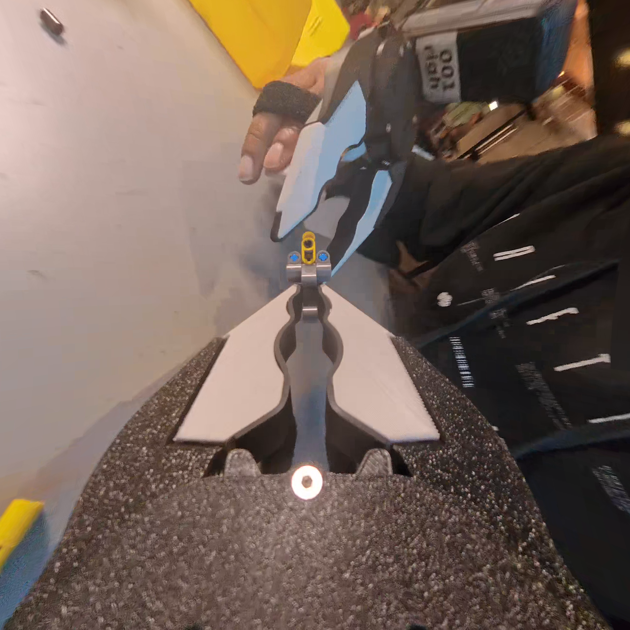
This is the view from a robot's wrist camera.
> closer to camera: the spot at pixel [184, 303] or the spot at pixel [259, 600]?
the spot at pixel [259, 600]
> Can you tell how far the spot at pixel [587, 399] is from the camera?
198 millimeters
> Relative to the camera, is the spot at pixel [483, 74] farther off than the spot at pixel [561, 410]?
nope
